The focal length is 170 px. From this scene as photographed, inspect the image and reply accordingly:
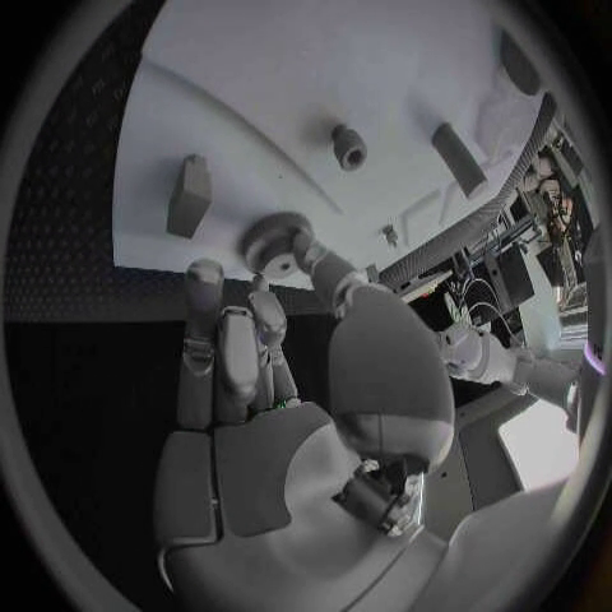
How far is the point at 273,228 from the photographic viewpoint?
11.2 cm

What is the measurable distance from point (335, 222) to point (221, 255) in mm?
102

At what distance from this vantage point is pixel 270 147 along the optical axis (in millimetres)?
71

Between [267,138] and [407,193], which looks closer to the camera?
[267,138]

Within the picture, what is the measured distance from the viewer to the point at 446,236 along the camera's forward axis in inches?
11.74

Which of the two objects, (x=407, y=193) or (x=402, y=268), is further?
(x=402, y=268)

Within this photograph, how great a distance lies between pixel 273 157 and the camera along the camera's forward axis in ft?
0.252

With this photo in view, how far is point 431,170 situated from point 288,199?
0.126m

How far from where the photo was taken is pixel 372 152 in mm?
79

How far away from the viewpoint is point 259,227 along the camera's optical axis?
0.376ft

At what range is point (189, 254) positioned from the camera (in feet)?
0.371

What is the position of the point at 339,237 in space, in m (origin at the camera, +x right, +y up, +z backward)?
(0.040, 0.057, -0.172)

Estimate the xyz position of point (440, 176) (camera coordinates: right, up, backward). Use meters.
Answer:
(0.136, 0.101, -0.116)

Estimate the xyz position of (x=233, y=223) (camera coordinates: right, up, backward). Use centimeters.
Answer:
(-4.6, 4.5, -10.7)

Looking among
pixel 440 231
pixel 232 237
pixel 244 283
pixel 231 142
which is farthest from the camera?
pixel 440 231

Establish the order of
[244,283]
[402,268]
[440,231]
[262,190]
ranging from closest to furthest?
[262,190] < [244,283] < [440,231] < [402,268]

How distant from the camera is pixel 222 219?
0.100m

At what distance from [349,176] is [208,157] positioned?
7.9 centimetres

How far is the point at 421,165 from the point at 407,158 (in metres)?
0.024

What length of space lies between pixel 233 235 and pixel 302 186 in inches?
2.23

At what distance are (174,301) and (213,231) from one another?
105 millimetres

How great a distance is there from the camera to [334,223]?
14.7cm

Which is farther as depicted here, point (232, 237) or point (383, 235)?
point (383, 235)
